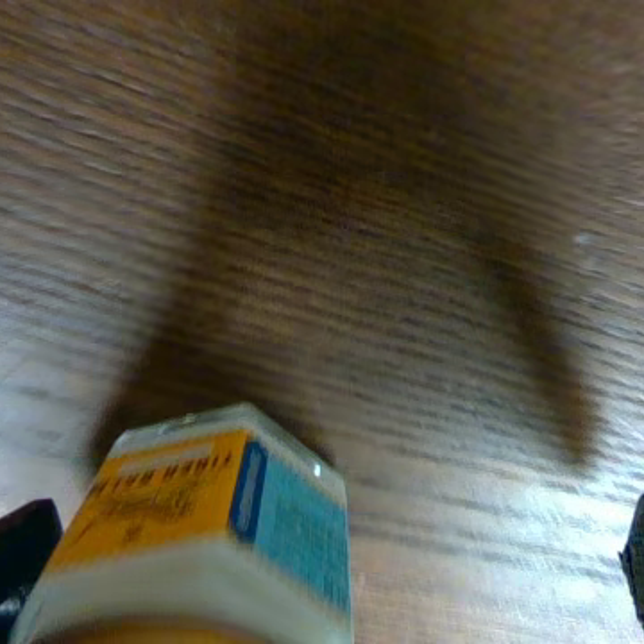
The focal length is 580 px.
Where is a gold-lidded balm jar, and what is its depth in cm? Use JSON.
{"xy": [201, 546], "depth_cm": 6.8}
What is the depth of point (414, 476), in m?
0.103
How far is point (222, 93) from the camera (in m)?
0.079
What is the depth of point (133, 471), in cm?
8.6
